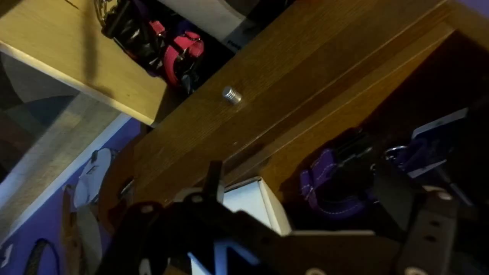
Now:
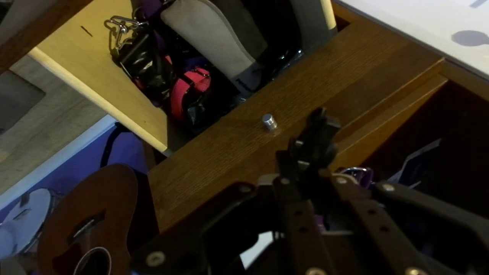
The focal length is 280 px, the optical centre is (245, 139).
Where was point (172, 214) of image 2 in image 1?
[144, 191]
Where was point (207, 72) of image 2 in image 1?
[197, 36]
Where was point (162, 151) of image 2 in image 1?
[150, 124]
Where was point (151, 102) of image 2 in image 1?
[147, 72]
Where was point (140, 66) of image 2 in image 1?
[127, 36]
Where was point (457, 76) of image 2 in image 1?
[469, 25]
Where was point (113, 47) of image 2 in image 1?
[100, 18]
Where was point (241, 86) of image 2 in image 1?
[235, 48]
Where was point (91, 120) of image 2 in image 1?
hidden
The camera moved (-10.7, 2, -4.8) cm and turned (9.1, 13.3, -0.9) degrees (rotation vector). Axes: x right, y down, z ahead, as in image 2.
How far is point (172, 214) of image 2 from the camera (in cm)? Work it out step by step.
In image 1: (144, 191)
Lens distortion: small
Corrected for the turn = (144, 191) rotated by (-9.1, -13.3, 0.9) degrees = (53, 247)
Disparity in x = 53 - 172 = -119 px
Pixels from centre = 53 - 245 = -192 px
Depth = (focal length * move right - pixels from centre * move ahead) / disparity = (280 * (-10.7) - (-192) * (-4.8)) / (-119) = (-2996 - 921.6) / (-119) = -3917.6 / (-119) = 32.9 cm
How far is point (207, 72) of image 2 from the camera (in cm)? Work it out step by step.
In image 1: (197, 36)
Lens distortion: small
Corrected for the turn = (197, 36) rotated by (-9.1, -13.3, 0.9) degrees = (131, 78)
Disparity in x = 131 - 207 = -76 px
Pixels from centre = 131 - 245 = -114 px
Depth = (focal length * move right - pixels from centre * move ahead) / disparity = (280 * (-10.7) - (-114) * (-4.8)) / (-76) = (-2996 - 547.2) / (-76) = -3543.2 / (-76) = 46.6 cm
